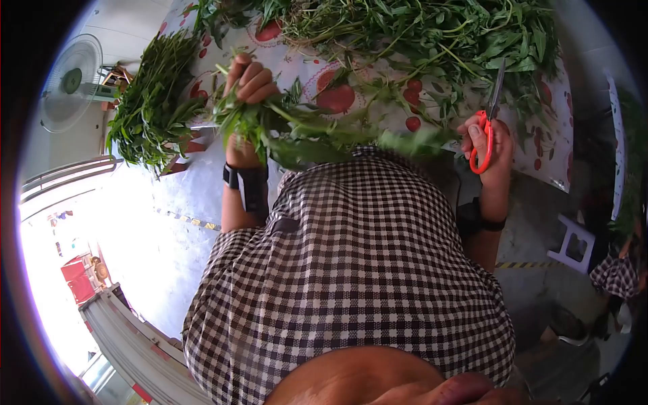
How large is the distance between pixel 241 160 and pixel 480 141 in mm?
344

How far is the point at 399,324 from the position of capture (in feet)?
0.46

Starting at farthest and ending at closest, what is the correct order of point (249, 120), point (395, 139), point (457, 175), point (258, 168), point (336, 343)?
point (457, 175) > point (258, 168) > point (395, 139) > point (249, 120) > point (336, 343)

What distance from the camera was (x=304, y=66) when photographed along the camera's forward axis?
295 millimetres

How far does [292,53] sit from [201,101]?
218 mm

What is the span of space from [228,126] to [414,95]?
0.28 metres

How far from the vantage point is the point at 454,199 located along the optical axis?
1.490 feet

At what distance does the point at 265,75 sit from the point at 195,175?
1.45 m

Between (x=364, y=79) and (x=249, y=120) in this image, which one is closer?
(x=249, y=120)

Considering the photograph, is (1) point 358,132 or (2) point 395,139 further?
(1) point 358,132

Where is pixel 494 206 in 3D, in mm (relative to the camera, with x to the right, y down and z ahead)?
(240, 0, 259)

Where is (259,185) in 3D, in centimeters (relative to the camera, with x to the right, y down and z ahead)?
(-12.0, -3.2, 29.0)

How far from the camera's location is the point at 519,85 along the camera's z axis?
250 mm

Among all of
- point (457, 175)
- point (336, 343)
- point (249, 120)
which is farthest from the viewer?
point (457, 175)

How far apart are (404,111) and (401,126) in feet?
0.09

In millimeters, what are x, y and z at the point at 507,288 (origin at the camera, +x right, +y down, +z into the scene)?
(1654, 818, 1454)

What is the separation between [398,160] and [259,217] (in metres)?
0.30

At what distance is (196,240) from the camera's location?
1420mm

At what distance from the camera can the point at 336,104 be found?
30.4 cm

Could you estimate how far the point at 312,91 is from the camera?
305 mm

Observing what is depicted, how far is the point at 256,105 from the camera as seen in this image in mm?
225

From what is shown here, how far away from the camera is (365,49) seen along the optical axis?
271mm
